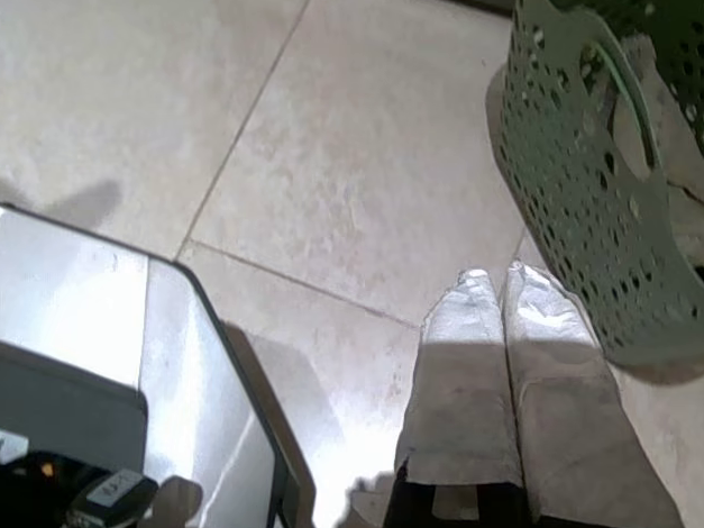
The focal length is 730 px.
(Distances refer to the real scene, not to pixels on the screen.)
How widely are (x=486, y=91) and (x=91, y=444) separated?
586 mm

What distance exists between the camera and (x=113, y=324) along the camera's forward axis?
0.51 m

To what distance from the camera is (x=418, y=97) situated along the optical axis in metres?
0.85

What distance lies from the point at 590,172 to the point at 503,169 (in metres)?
0.24

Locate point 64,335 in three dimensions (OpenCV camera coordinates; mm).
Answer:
(-192, 49, 512)

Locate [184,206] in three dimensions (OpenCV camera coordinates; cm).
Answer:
(-17.7, -6.1, 81.4)

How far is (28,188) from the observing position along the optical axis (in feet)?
2.71

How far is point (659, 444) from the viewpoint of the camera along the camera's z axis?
71.7 cm

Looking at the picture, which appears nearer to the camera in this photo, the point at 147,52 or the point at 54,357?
the point at 54,357

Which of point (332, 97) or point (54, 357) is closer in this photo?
point (54, 357)

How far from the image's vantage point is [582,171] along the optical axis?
578mm

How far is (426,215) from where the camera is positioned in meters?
0.80

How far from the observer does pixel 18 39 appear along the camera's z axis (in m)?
0.89

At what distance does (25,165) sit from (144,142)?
126mm

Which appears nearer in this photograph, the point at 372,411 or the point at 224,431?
the point at 224,431

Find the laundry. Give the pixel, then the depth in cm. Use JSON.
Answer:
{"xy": [689, 196], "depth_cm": 71.0}

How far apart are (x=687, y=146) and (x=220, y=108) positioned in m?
0.51

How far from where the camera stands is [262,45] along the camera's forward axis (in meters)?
0.88
